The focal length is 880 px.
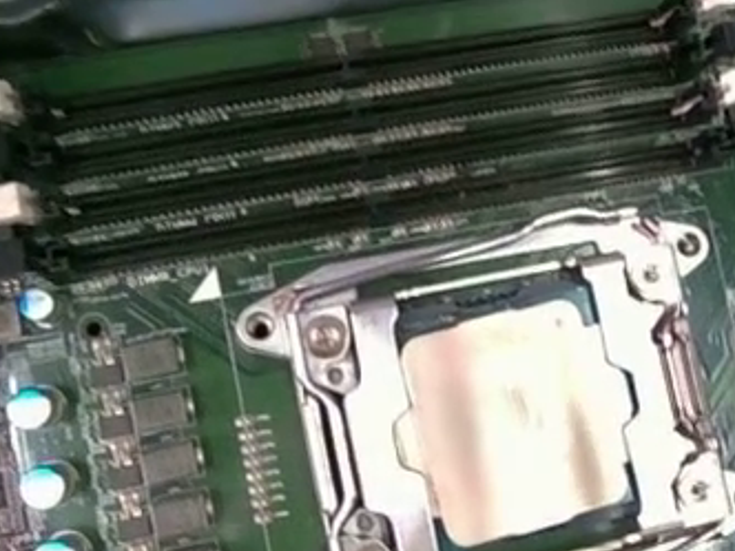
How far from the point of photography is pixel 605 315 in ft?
0.588

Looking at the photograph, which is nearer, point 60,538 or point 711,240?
point 60,538

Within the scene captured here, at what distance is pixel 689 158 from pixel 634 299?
34 millimetres

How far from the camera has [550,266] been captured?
18.1 centimetres

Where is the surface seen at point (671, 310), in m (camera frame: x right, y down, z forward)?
(0.064, 0.007, 0.182)

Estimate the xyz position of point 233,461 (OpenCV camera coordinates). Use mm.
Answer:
(-27, 37, 176)

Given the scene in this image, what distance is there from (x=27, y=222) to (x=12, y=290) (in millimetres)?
18

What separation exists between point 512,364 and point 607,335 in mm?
21

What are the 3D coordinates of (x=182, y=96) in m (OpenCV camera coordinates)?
(-0.037, -0.036, 0.182)

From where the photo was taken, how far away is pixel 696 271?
0.189 metres

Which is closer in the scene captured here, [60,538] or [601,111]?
[60,538]

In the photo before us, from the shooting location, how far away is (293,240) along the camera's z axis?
18.2 cm

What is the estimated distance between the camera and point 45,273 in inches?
6.58

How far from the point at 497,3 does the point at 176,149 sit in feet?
0.250

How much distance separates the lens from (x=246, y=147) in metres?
0.183

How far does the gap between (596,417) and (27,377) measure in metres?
0.113

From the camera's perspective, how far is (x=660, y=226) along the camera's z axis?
186mm

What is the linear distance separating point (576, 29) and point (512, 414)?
0.085m

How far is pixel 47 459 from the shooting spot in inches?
6.83

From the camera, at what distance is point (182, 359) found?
17.7cm
